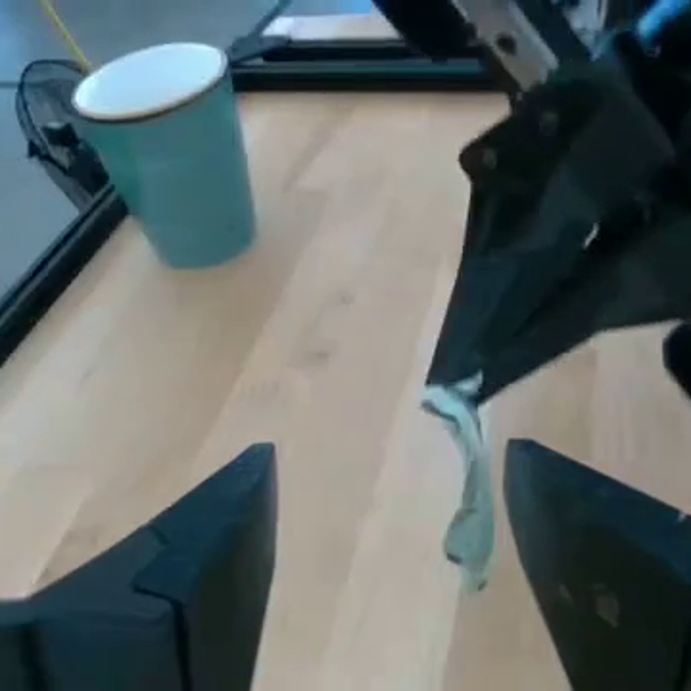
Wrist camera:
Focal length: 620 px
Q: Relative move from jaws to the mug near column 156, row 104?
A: Along the gripper's own axes, the mug is offset from the fingertips by 104 mm to the left, 67 mm up and 261 mm forward.
